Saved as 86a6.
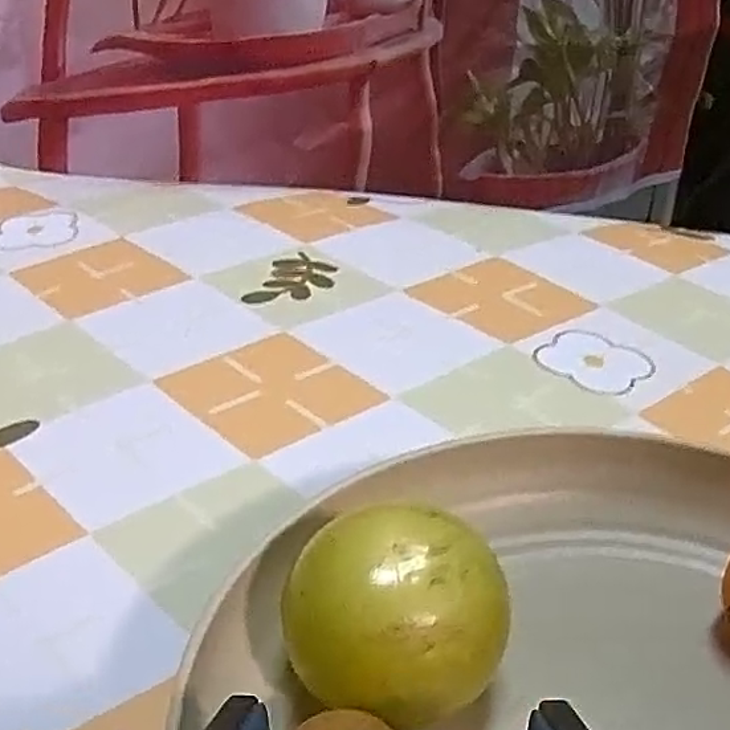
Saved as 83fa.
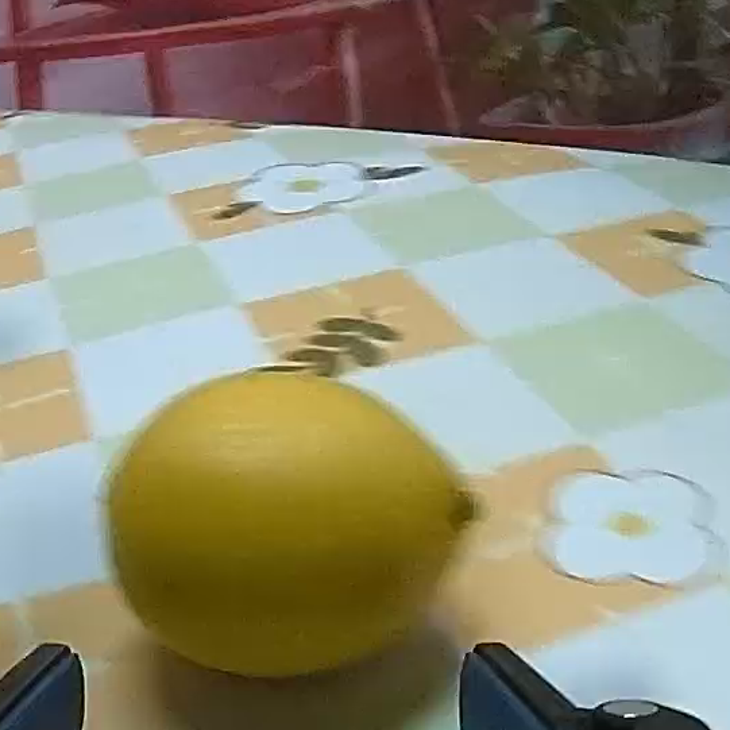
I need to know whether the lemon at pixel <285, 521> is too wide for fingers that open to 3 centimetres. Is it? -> yes
